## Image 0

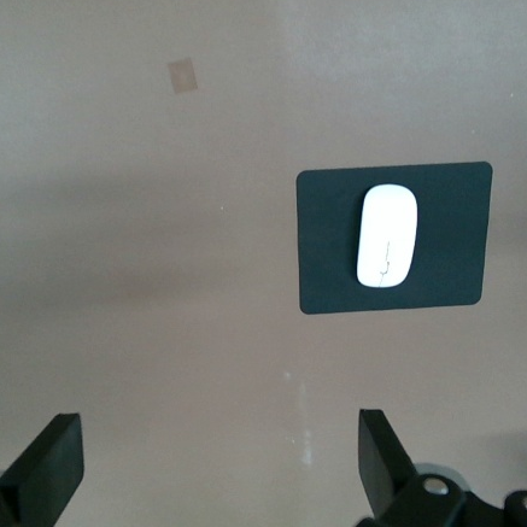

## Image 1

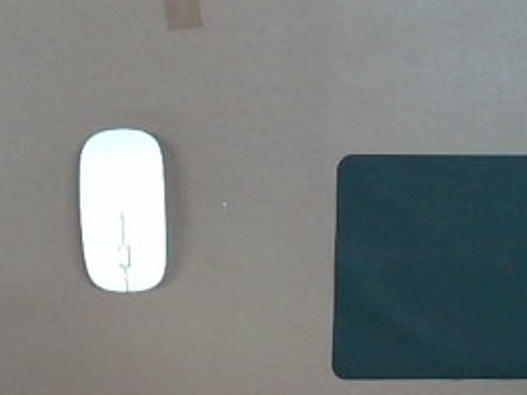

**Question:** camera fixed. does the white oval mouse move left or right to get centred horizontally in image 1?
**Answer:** right

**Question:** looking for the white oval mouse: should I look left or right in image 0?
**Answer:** right

